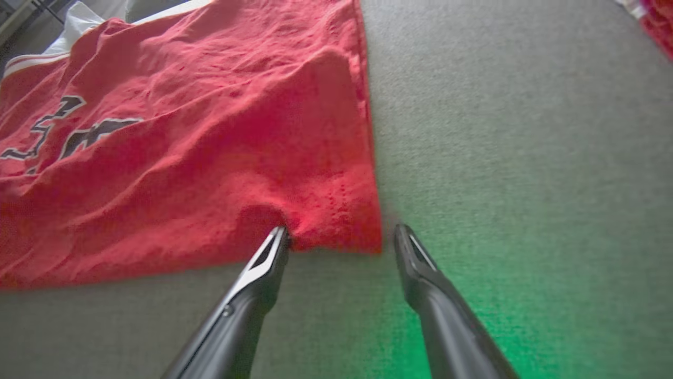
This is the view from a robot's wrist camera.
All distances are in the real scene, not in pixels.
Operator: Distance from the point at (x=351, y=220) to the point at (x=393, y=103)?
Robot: 2.6 inches
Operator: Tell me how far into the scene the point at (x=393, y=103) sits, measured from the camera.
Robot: 5.0 inches
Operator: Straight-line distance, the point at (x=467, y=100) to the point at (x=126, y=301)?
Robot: 7.4 inches
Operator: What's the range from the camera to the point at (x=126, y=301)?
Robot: 4.8 inches
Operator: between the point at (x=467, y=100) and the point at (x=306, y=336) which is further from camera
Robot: the point at (x=467, y=100)
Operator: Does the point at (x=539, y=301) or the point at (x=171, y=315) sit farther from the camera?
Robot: the point at (x=171, y=315)
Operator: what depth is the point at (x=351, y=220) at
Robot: 4.0 inches
